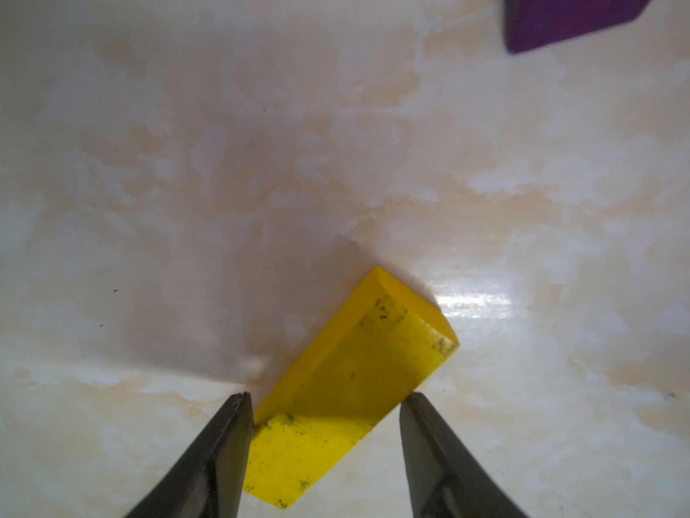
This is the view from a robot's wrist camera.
hand lined up w/ the purple block at (x=542, y=22) to within 5 cm? (yes/no) -> no
Do you need to move left to be aligned with the yellow block at (x=387, y=339)? (yes/no) -> no
Homework: in the wrist camera image, how far above or below the gripper axis is the yellow block at (x=387, y=339)? -> 3 cm up in the wrist view.
In the direction the gripper is pointing, how far off is the purple block at (x=542, y=22)? -> Estimated 1 cm.
